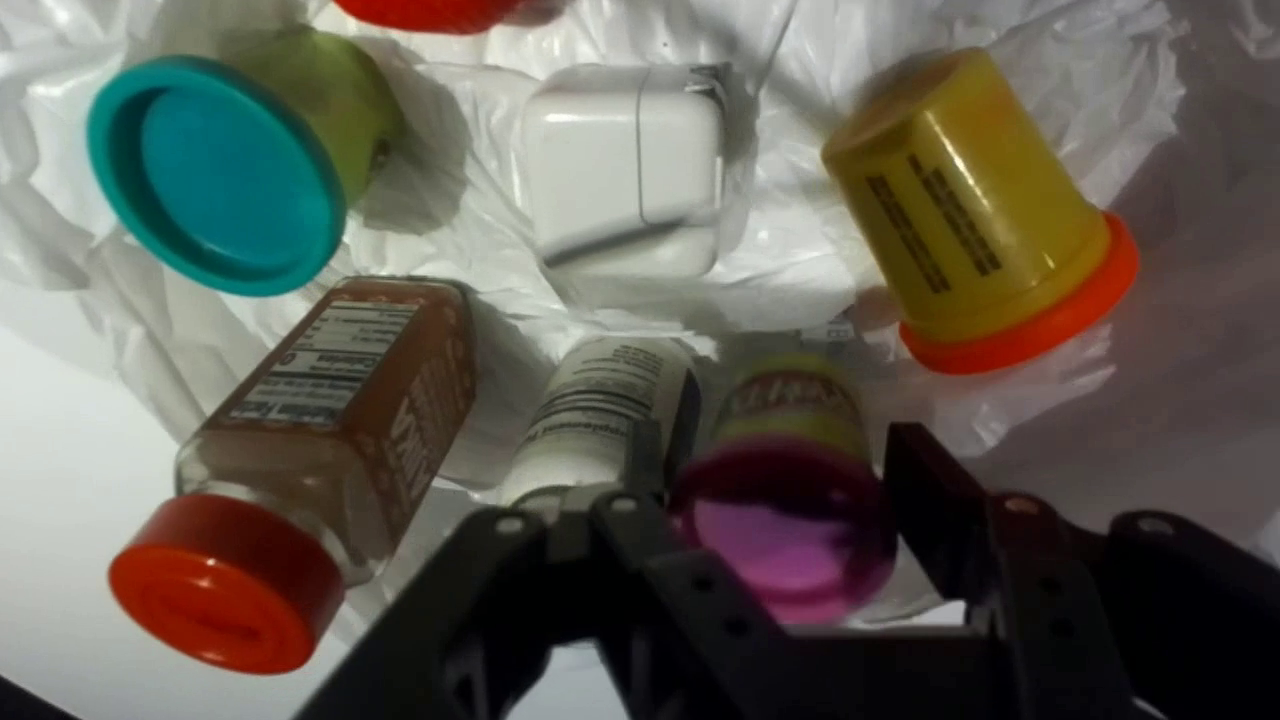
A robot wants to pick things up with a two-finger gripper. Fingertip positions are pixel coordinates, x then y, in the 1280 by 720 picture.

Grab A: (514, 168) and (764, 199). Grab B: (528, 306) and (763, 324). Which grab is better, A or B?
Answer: A

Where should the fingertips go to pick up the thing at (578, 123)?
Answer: [[507, 161], [775, 172]]

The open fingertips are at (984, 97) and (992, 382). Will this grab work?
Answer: No

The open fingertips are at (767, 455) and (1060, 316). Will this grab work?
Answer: No

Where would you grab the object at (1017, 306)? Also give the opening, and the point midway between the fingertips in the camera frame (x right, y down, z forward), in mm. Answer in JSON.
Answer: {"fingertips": [[827, 264], [1113, 108]], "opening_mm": 64, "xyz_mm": [69, -38, 163]}

